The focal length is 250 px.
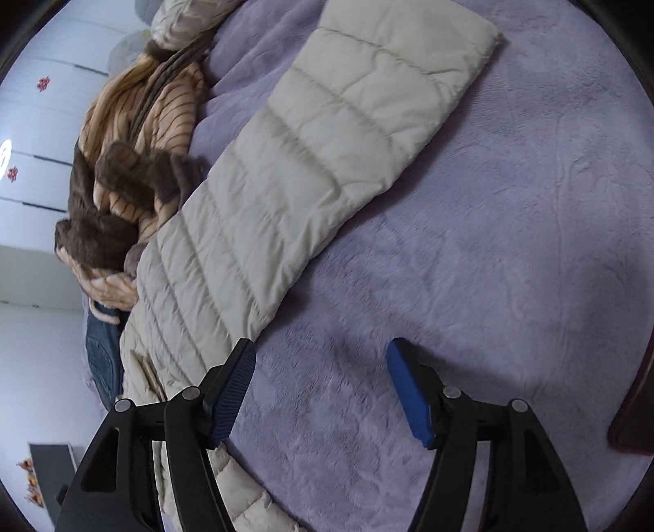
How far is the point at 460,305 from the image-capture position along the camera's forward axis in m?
0.105

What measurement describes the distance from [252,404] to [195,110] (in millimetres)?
376

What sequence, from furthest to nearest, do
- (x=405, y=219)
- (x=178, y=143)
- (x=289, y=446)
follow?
(x=178, y=143)
(x=289, y=446)
(x=405, y=219)

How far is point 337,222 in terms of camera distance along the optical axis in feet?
0.442

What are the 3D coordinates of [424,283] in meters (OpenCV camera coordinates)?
(0.050, 0.002, 0.115)

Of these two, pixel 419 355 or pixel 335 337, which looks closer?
pixel 419 355

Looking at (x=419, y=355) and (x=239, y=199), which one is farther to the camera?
(x=239, y=199)

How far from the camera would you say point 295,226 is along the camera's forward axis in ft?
0.481

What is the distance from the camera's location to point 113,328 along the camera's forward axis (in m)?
0.394

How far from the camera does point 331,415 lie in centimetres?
14.0

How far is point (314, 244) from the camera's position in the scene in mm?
142

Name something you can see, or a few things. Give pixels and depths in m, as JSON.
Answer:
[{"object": "lilac plush blanket", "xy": [470, 254], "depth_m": 0.103}]

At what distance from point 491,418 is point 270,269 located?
0.141m

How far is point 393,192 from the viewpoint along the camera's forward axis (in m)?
0.127

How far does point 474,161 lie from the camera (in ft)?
0.326

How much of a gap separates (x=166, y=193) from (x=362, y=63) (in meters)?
0.292

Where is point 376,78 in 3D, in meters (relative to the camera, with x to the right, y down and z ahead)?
(0.029, -0.107, 0.101)

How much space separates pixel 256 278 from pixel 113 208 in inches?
11.57
